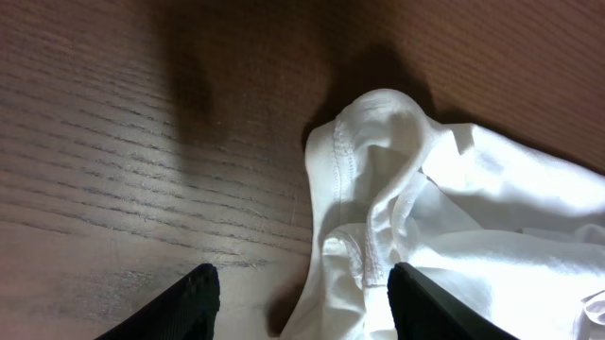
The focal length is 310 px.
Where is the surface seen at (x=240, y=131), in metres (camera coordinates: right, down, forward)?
(-0.029, -0.017, 0.138)

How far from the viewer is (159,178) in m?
0.136

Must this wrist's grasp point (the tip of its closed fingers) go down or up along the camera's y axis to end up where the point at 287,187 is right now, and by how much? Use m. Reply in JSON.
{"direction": "up", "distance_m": 0.025}

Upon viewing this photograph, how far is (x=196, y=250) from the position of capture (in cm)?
15.3

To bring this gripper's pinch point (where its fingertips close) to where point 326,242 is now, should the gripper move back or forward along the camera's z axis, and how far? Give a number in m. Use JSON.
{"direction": "forward", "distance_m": 0.059}

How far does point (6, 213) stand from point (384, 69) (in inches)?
6.87

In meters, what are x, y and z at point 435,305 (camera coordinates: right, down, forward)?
(0.028, 0.029, 0.066)

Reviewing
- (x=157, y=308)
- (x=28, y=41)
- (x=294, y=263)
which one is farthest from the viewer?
(x=294, y=263)

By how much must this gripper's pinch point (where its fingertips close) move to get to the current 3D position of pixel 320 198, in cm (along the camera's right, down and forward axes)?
(0.9, -2.0, 5.8)

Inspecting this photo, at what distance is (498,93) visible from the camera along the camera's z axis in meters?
0.169

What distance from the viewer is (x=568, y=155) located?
202mm

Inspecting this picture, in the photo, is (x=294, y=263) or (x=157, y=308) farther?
(x=294, y=263)

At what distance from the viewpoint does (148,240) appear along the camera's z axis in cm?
14.5

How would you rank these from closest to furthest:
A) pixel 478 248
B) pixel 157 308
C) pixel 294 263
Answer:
pixel 157 308 < pixel 478 248 < pixel 294 263

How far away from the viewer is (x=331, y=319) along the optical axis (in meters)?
0.153

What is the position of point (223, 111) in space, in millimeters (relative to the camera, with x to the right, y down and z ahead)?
(-35, -25, 133)

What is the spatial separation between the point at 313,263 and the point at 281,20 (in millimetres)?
125

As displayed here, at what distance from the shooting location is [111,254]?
0.467ft

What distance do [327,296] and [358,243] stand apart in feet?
0.111

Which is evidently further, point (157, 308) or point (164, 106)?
point (164, 106)

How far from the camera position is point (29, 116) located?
0.115 meters

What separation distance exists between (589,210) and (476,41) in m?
0.148

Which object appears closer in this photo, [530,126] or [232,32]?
[232,32]

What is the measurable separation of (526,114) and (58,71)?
0.760 feet

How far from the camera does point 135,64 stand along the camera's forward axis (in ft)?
0.388

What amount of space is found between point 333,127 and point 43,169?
0.120m

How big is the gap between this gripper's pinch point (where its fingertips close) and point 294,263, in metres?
0.079
